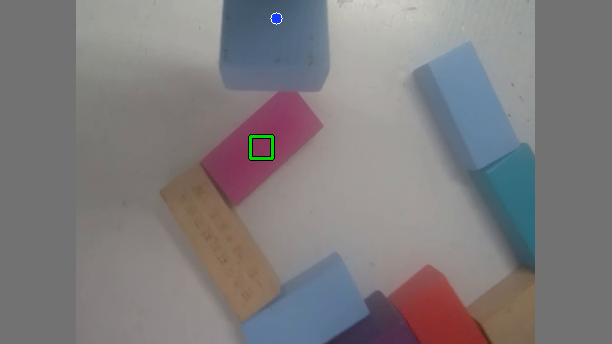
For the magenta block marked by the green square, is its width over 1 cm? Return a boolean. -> True
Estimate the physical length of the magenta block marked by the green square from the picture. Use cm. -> About 5.7 cm, I think.
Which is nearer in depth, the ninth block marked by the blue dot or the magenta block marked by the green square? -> That's the ninth block.
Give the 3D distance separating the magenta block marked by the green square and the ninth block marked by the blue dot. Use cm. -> Somewhere around 7.9 cm.
